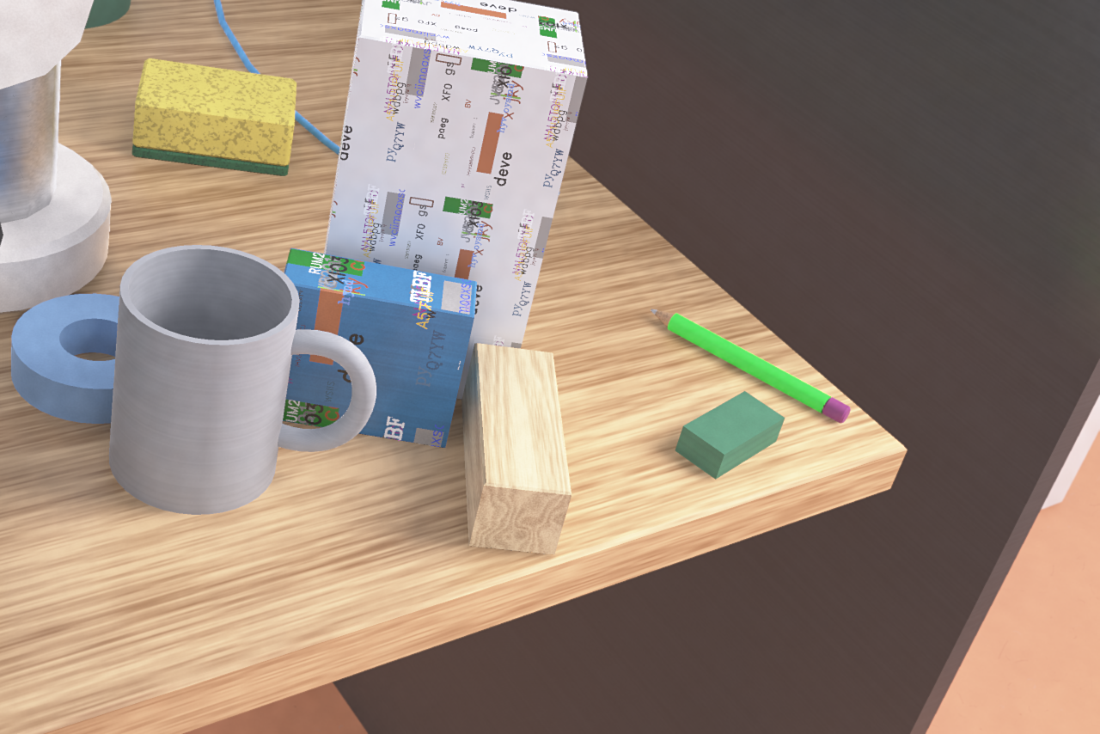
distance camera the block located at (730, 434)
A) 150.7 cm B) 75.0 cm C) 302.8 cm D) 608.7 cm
B

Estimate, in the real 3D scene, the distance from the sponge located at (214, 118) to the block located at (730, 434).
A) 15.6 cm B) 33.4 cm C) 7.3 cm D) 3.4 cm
B

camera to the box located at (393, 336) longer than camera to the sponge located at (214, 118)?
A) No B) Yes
A

